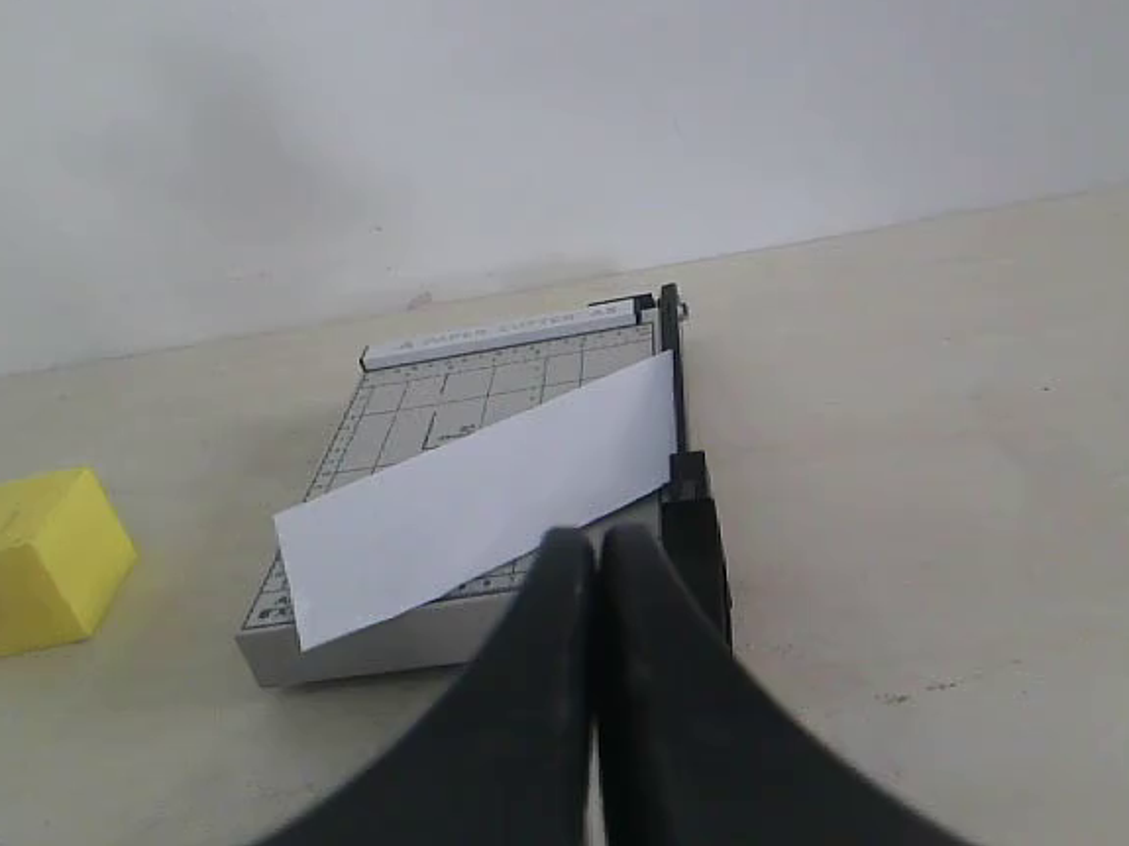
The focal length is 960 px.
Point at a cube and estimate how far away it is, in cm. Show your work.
Location: (46, 556)
Endpoints: (56, 472), (56, 646)
Apparent span = 646 - 472 = 174 px
Real span ≈ 8.4 cm
Distance = focal length * real span / apparent span = 960 * 8.4 / 174 = 46.3 cm
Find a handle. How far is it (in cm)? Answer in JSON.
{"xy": [698, 538], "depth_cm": 35.3}
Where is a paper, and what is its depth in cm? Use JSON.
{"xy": [478, 497], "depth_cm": 42.9}
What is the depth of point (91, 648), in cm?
45.8
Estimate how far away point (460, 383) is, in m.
0.529
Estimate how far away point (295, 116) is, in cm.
65.5
